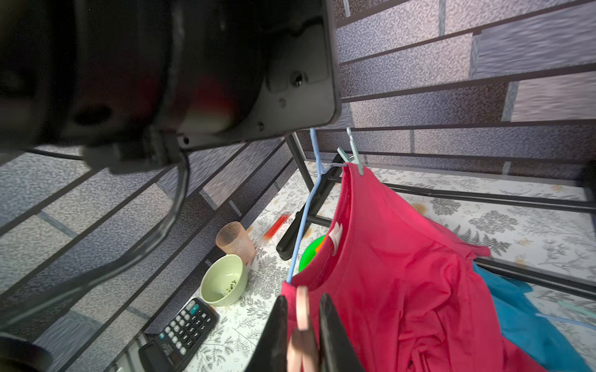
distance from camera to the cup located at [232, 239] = 59.0 cm
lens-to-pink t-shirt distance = 31.7 cm
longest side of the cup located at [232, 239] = 11.5 cm
